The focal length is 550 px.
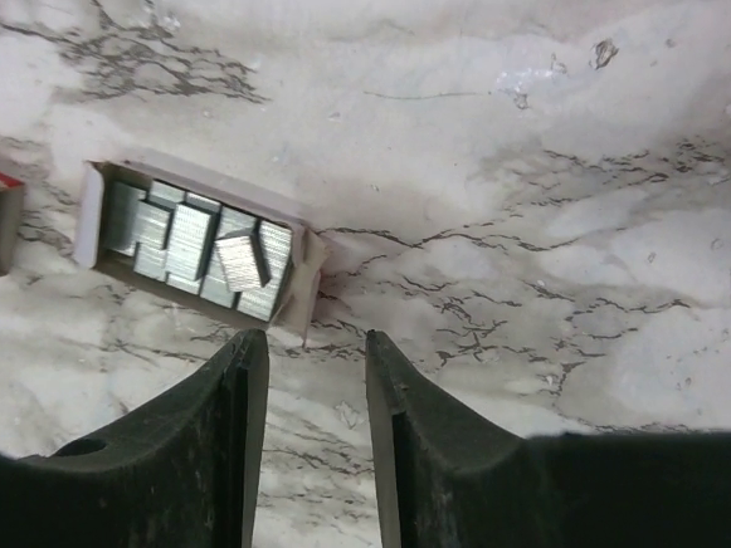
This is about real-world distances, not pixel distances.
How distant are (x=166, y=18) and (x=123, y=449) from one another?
0.484ft

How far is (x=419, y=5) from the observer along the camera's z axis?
0.16 meters

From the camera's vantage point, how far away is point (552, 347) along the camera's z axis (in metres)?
0.19

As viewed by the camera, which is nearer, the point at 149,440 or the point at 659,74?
the point at 149,440

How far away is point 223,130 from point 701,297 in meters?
0.16

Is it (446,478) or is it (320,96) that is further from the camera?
(320,96)

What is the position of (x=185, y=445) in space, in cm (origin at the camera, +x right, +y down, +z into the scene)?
(-2.5, 2.3, 7.3)

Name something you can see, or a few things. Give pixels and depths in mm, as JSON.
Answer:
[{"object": "staples", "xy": [193, 245], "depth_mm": 180}]

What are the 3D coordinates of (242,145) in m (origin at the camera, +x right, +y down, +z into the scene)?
(-0.041, -0.043, 0.178)

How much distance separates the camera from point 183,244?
180 mm

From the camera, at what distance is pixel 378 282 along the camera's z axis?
0.616 ft

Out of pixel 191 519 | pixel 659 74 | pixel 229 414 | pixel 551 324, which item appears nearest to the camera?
pixel 191 519

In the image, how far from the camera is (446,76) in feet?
0.55

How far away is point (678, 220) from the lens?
172 mm

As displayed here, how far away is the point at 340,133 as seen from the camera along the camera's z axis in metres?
0.17

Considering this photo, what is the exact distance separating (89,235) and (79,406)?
8.0 centimetres

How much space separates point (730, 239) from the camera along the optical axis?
17.2cm

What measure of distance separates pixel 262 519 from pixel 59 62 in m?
0.19
